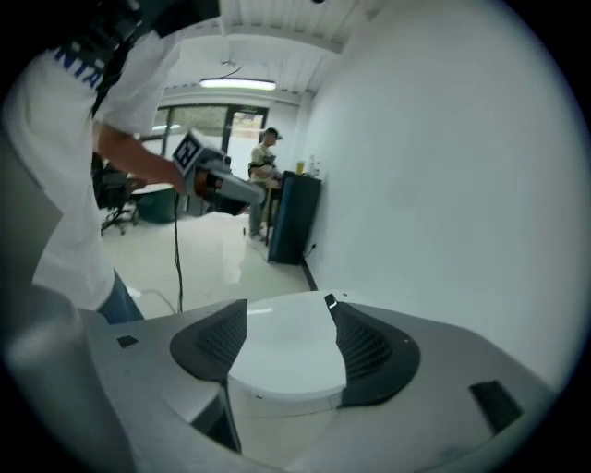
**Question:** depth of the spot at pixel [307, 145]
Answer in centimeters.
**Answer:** 214.9 cm

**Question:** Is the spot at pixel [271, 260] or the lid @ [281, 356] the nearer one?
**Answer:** the lid @ [281, 356]

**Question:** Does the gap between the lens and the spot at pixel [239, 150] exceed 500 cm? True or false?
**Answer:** false

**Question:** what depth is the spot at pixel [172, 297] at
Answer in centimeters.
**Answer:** 81.5 cm

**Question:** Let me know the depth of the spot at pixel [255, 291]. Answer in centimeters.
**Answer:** 114.7 cm

